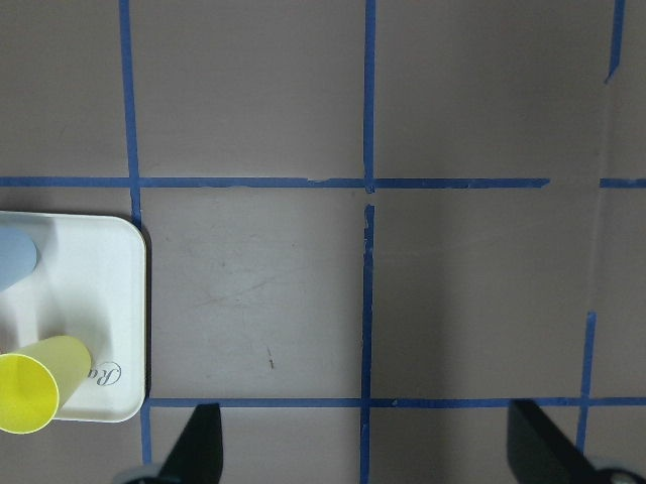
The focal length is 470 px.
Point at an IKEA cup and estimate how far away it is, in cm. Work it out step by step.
Pixel: (34, 392)
Edges: (45, 340), (45, 426)
Size in the image = 426 - 340 = 86 px
True size: about 8.3 cm
Depth = focal length * true size / size in the image = 470 * 8.3 / 86 = 45.4 cm
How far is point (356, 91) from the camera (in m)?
0.462
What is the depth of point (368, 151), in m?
0.471
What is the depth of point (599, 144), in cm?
47.2
